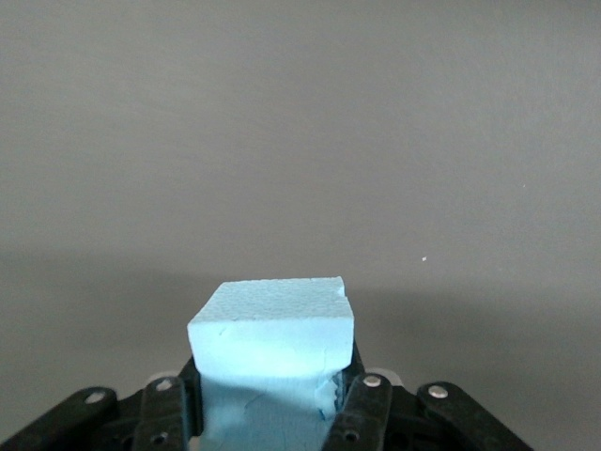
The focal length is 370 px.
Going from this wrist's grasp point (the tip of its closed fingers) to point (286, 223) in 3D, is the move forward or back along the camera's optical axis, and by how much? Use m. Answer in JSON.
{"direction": "forward", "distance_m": 0.173}

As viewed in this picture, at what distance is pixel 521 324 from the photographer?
349mm

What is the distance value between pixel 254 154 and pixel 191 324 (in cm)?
23.4

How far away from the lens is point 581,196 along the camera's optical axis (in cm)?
33.2

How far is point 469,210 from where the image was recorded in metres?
0.33

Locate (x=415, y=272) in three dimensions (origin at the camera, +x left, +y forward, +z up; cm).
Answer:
(-10.6, 34.2, -4.0)

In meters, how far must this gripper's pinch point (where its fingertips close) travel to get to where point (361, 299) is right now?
0.19

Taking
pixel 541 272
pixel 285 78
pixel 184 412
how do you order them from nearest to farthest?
pixel 184 412, pixel 285 78, pixel 541 272

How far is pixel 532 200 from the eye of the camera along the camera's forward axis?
13.09 inches

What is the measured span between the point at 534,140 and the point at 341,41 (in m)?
0.19

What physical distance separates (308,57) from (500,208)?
0.22 m

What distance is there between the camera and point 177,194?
0.34 metres

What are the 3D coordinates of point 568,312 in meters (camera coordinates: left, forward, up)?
(-0.255, 0.347, -0.080)

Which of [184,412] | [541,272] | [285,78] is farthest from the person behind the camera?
[541,272]

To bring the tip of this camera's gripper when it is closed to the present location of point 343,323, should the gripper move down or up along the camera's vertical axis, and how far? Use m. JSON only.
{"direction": "up", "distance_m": 0.032}

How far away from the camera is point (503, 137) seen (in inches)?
12.80

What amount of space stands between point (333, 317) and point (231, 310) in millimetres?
35

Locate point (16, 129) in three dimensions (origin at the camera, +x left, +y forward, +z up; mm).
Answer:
(261, 328, 91)

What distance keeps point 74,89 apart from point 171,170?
111 mm

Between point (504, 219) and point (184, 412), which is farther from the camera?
point (504, 219)

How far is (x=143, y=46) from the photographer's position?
1.041ft

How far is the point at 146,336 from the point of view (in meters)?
0.35

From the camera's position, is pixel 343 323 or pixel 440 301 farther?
pixel 440 301

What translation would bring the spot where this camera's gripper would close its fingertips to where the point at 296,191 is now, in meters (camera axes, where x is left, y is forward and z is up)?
(-0.004, 0.169, 0.097)

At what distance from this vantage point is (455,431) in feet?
0.30

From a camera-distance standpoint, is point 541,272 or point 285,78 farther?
point 541,272

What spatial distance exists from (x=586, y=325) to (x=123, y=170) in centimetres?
46.3
